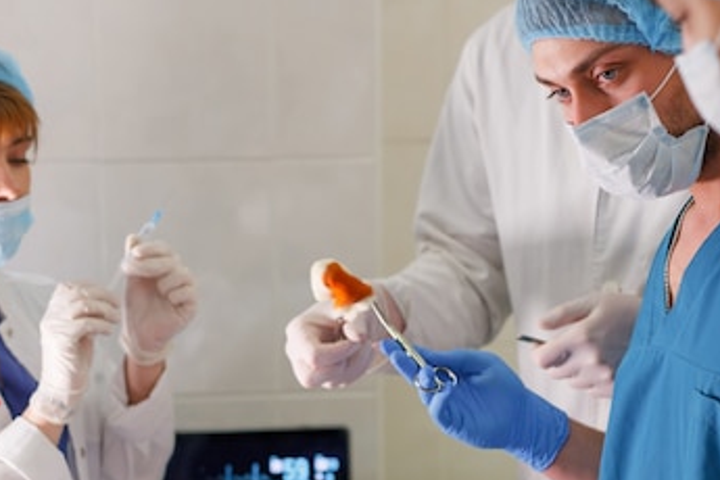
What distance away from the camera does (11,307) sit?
256 cm

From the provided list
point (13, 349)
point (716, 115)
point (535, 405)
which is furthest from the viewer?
point (13, 349)

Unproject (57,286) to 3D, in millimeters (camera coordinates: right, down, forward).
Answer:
(-572, 89, 2515)

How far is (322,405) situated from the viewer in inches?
119

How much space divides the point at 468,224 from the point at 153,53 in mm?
801

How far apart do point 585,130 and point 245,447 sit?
4.72ft

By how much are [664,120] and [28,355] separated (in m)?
1.37

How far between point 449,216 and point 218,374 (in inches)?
27.2

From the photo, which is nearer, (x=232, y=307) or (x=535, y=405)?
(x=535, y=405)

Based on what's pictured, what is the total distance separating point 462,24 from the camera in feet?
10.5

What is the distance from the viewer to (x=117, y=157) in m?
2.93

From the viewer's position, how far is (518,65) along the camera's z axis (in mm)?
2599

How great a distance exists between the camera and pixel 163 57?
2.91 meters

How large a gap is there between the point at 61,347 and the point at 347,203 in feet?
2.90

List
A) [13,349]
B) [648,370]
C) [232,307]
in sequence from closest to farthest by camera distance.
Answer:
[648,370], [13,349], [232,307]

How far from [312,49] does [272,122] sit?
183 millimetres

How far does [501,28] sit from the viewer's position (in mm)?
2678

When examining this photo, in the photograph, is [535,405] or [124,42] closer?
[535,405]

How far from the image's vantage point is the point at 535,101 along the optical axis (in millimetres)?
2550

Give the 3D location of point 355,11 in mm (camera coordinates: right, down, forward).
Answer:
(-8, -501, 2925)

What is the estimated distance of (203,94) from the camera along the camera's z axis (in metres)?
2.92

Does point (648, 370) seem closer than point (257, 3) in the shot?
Yes

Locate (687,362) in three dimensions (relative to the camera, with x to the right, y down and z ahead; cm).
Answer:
(41, 15, 164)
